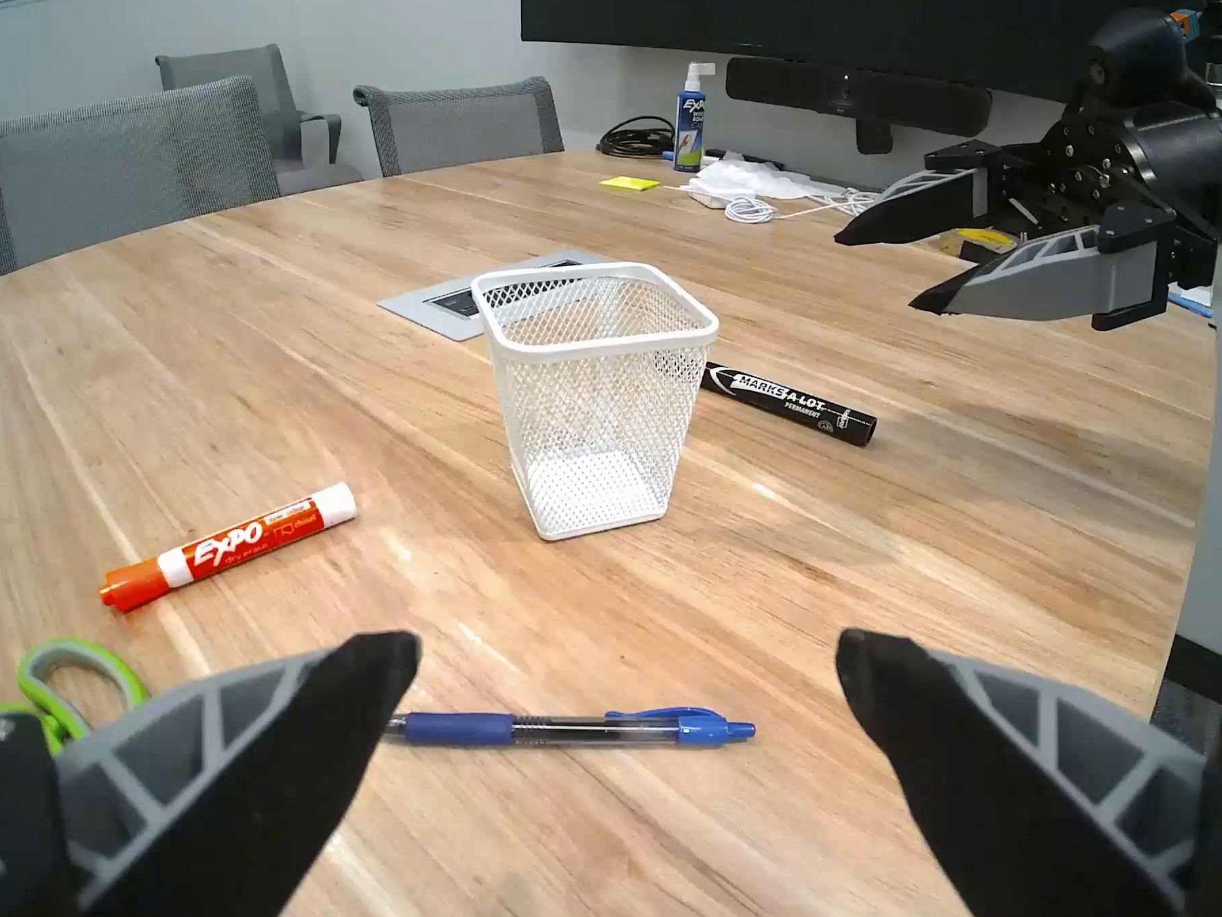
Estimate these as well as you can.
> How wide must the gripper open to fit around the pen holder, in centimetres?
approximately 8.9 cm
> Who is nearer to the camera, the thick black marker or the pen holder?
the pen holder
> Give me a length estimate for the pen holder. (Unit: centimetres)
approximately 13.5 cm
